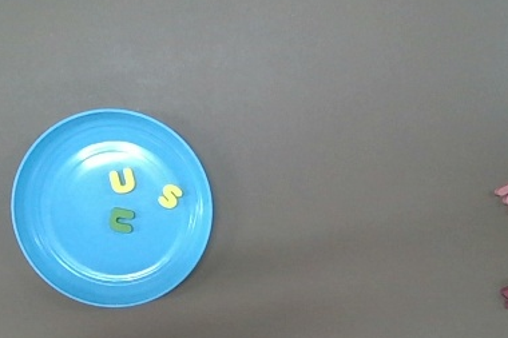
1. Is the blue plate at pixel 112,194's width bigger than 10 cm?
yes
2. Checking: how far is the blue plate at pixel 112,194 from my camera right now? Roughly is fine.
53 cm
